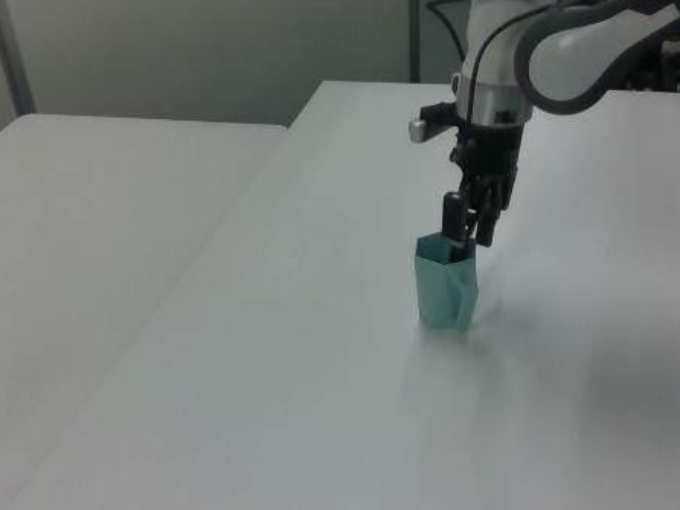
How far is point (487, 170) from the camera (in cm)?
109.0
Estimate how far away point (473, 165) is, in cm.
109.4
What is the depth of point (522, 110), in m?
1.050
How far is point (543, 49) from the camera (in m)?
0.908
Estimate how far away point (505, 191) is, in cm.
118.1
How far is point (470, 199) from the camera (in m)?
1.124
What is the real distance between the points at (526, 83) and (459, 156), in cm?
17.9
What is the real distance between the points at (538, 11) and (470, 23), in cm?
7.5
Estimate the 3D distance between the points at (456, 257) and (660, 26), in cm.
37.3
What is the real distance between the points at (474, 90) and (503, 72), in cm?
3.8
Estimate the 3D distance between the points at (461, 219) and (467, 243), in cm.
5.3
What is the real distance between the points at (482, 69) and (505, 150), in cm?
10.0
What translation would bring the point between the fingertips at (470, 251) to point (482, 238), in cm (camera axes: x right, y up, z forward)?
1.9, 1.7, 1.6
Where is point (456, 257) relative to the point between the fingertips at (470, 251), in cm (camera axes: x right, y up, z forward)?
-2.4, -1.0, -3.3
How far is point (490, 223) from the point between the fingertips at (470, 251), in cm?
4.3
